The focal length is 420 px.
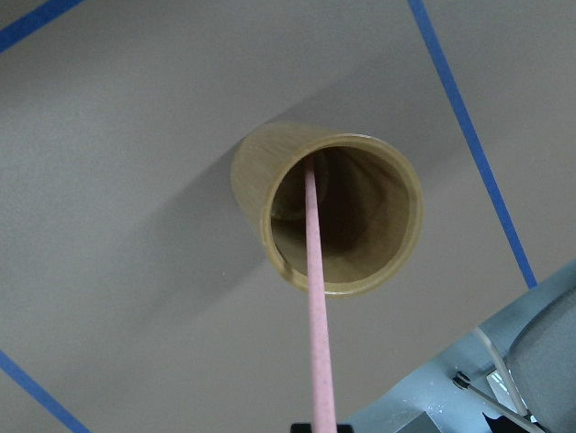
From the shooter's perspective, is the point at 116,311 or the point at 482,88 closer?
the point at 116,311

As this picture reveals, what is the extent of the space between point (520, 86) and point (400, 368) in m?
0.27

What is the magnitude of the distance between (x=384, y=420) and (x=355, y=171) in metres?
1.56

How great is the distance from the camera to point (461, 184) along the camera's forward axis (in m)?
0.36

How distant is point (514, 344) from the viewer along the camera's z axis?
104.9cm

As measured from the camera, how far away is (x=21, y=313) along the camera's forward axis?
0.30 metres

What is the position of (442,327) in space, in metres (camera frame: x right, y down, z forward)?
(0.145, 0.105, 0.401)

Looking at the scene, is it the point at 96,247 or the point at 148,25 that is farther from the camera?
the point at 96,247

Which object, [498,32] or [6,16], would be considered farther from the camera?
[498,32]

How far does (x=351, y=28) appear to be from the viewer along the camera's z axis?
305 millimetres

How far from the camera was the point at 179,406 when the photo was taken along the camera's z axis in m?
0.36

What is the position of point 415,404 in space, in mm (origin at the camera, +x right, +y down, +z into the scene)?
(482, 712, 1606)

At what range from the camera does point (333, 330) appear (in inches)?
14.66

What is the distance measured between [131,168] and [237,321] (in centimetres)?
14.6

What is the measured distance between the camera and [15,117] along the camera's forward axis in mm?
270

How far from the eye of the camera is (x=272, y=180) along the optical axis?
18.2 centimetres

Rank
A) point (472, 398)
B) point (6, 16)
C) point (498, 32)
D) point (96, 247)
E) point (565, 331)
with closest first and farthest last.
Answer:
point (6, 16)
point (96, 247)
point (498, 32)
point (565, 331)
point (472, 398)

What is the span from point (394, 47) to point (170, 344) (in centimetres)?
28.7

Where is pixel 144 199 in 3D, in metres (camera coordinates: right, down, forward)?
(-0.102, -0.012, 0.304)

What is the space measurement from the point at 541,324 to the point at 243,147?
103.4cm

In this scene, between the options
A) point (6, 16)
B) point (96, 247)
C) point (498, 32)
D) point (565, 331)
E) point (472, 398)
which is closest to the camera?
point (6, 16)

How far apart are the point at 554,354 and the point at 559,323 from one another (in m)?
0.09

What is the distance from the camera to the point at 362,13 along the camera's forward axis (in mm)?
304
